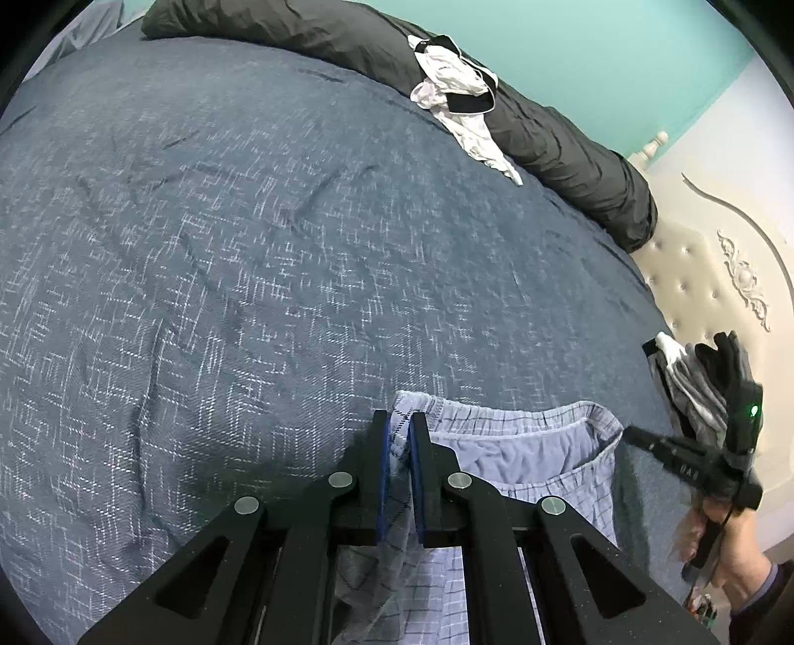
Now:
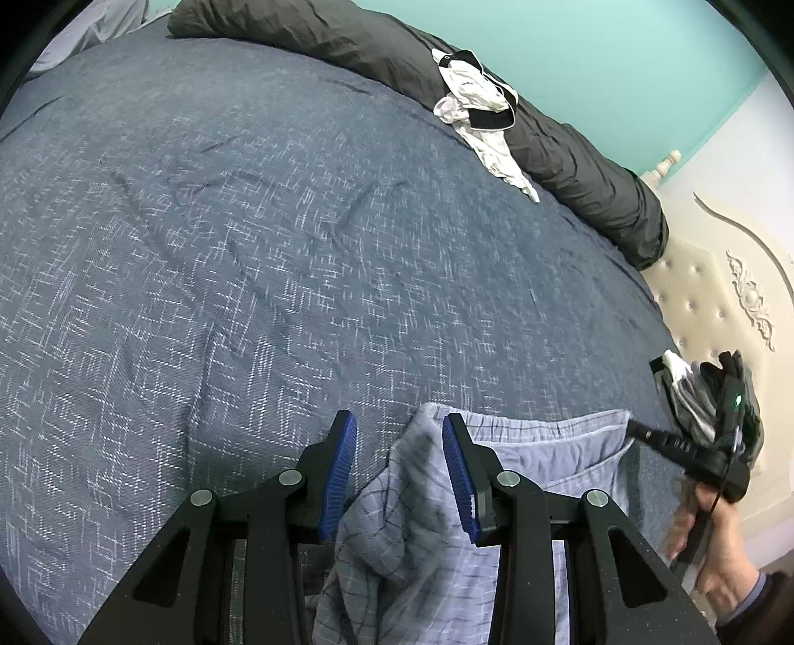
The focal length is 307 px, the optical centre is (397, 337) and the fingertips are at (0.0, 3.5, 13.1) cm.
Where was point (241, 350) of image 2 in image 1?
[191, 346]
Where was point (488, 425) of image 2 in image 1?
[465, 418]
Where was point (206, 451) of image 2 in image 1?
[157, 453]
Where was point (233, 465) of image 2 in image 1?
[185, 467]
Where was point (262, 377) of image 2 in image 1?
[212, 374]
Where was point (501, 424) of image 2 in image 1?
[481, 415]
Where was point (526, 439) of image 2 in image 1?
[509, 431]
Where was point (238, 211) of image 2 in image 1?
[195, 204]
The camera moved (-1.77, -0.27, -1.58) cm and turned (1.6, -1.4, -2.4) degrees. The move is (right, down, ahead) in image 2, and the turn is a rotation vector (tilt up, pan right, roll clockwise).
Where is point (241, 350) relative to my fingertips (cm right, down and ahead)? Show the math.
Match in image 1: (191, 346)
Lens distortion: too large to triangulate
Estimated depth ≈ 14.1 cm
Right of the camera ≈ -7.9 cm
Down from the camera ≈ 0.6 cm
Offset = (right, down, depth) - fingertips = (-7.9, 0.6, 14.1) - (0.0, 3.5, 13.1) = (-7.9, -2.9, 1.0) cm
Between the fingers? no
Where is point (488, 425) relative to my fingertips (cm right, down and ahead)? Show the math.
Match in image 1: (465, 418)
Lens distortion: too large to triangulate
Estimated depth ≈ 17.6 cm
Right of the camera ≈ 5.5 cm
Down from the camera ≈ 5.4 cm
Offset = (right, down, depth) - fingertips = (5.5, 5.4, 17.6) - (0.0, 3.5, 13.1) = (5.5, 1.9, 4.5) cm
Between the fingers? no
